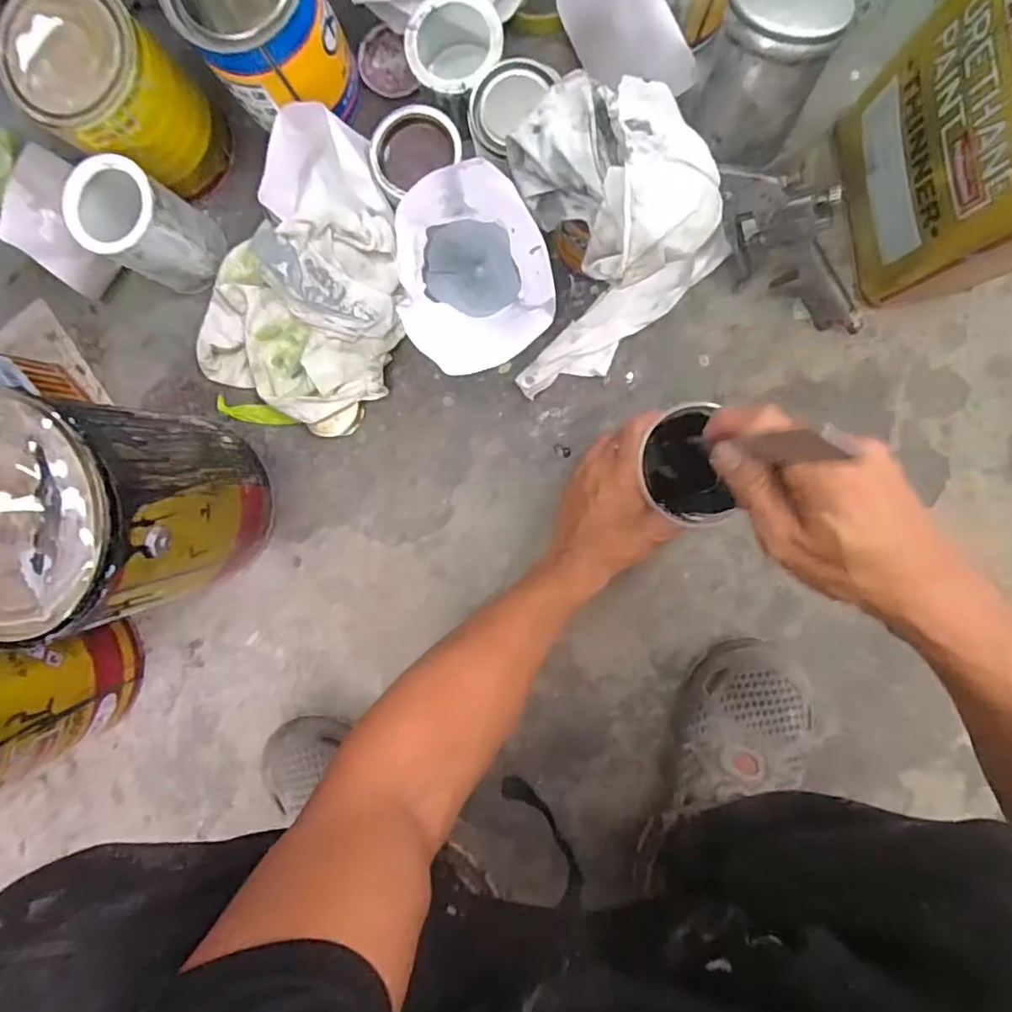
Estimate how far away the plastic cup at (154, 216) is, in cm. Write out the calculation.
Edges: (65, 183), (222, 261)
Actual size ~ 14.9 cm
Size in pixels = sqrt((222 - 65)**2 + (261 - 183)**2) = 175 px
Focal length ~ 600 px
Depth = focal length * actual size / size in pixels = 600 * 14.9 / 175 = 51.1 cm
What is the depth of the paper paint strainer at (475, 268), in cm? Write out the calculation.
Edges: (472, 158), (472, 375)
Actual size ~ 14.7 cm
Size in pixels = 375 - 158 = 217 px
Depth = focal length * actual size / size in pixels = 600 * 14.7 / 217 = 40.6 cm
